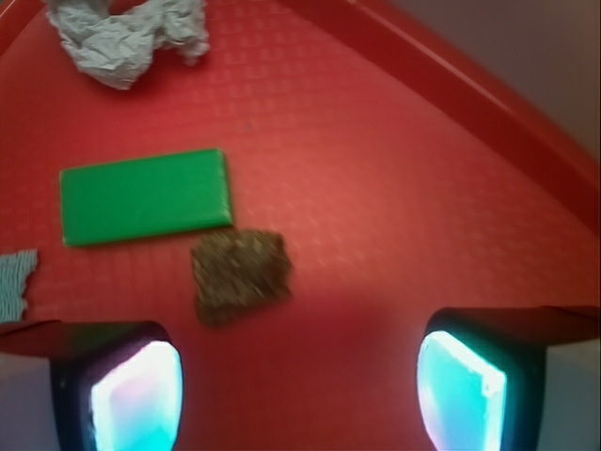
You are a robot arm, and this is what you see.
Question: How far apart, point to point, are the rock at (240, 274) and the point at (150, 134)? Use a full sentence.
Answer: The point at (150, 134) lies at a distance from the rock at (240, 274) of about 75 mm.

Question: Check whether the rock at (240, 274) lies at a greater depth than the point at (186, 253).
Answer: Nope

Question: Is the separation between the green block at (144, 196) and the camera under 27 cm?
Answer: Yep

